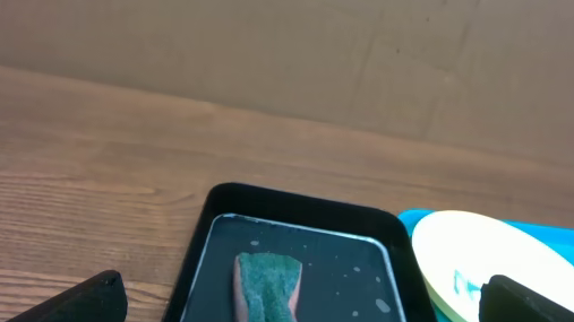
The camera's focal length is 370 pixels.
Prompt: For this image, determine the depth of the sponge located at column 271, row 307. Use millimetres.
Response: approximately 254 mm

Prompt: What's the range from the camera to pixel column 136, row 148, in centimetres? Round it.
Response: approximately 44 cm

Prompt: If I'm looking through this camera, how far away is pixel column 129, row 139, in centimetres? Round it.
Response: approximately 46 cm

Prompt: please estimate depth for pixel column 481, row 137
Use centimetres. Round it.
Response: approximately 66 cm

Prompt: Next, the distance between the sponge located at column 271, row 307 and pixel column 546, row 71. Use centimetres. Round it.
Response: approximately 62 cm

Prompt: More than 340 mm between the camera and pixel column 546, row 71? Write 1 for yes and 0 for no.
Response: 1

